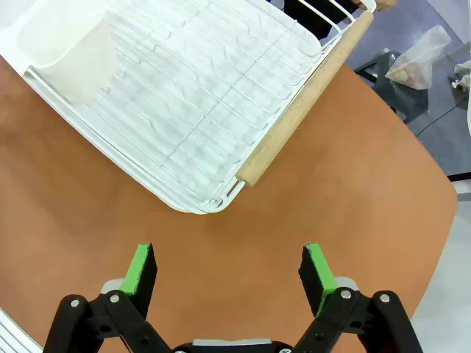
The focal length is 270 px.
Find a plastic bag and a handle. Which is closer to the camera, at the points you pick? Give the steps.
Plastic bag: at (411, 70), depth ≈ 90.8 cm
Handle: at (280, 132), depth ≈ 16.3 cm
Comparison: 16.3 < 90.8
Closer: handle
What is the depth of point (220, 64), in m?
0.317
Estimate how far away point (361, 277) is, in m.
0.318
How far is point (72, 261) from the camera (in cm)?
26.9
